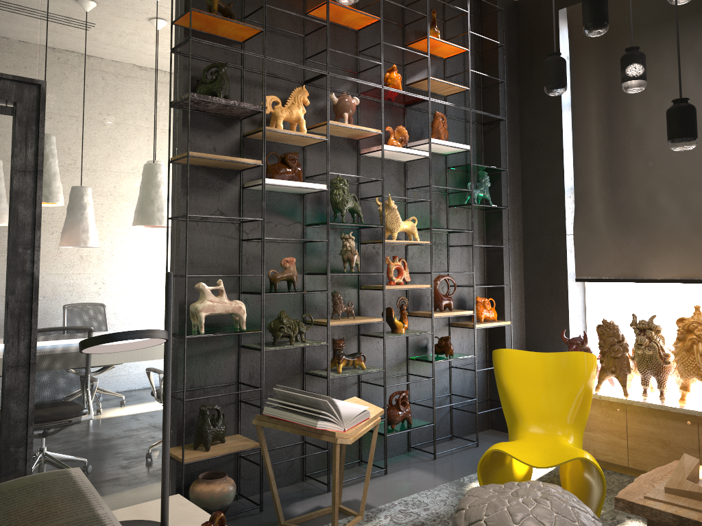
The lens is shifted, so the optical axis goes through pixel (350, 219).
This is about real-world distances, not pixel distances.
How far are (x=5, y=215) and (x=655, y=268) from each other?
438 centimetres

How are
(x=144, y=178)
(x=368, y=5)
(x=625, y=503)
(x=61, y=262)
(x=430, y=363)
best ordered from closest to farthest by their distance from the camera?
1. (x=625, y=503)
2. (x=61, y=262)
3. (x=144, y=178)
4. (x=368, y=5)
5. (x=430, y=363)

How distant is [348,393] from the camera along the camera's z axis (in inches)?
172

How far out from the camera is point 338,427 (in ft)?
10.6

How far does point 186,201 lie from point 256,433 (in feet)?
5.03

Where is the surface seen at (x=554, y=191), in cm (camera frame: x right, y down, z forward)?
(179, -24, 532)

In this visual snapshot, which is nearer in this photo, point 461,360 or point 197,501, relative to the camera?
point 197,501

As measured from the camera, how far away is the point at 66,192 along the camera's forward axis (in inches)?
129

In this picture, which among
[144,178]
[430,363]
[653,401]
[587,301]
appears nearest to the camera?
[144,178]

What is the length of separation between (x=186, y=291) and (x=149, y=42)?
153cm

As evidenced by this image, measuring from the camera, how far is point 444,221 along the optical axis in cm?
515

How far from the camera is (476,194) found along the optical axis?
16.9ft

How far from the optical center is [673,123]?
2748mm

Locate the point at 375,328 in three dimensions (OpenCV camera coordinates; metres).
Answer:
(0.18, 0.82, 4.57)

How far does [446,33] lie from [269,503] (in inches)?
156

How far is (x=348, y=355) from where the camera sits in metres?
4.15

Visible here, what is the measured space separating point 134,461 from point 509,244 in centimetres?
339

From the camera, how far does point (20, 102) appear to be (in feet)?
10.4

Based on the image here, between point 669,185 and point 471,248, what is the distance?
1.63 meters

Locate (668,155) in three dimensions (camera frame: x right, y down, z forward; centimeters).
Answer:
(240, -48, 459)

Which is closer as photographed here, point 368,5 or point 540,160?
point 368,5

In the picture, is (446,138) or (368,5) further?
(446,138)

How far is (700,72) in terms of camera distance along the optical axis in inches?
175
